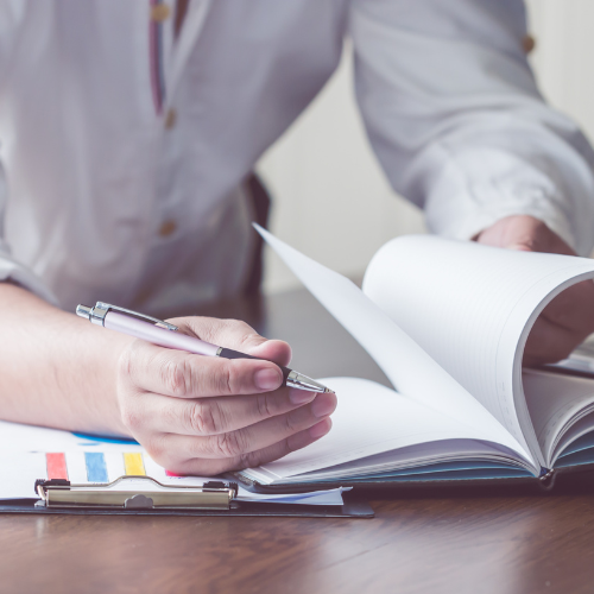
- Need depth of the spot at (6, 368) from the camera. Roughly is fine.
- Approx. 62 centimetres
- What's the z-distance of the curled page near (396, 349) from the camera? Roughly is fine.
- Approx. 59 centimetres
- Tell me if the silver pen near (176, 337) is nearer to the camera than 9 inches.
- Nope
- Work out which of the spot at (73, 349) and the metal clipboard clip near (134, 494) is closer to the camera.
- The metal clipboard clip near (134, 494)
